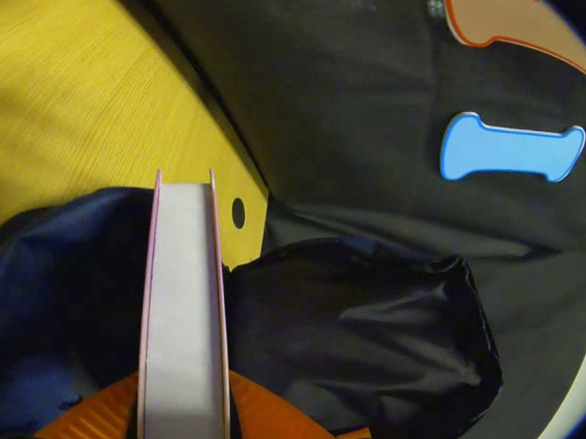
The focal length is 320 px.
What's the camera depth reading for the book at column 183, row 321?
102 mm
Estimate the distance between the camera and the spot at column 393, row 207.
549 mm
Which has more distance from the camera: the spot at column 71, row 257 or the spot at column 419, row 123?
the spot at column 419, row 123
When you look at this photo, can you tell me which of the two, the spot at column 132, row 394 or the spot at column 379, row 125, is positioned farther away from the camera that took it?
the spot at column 379, row 125
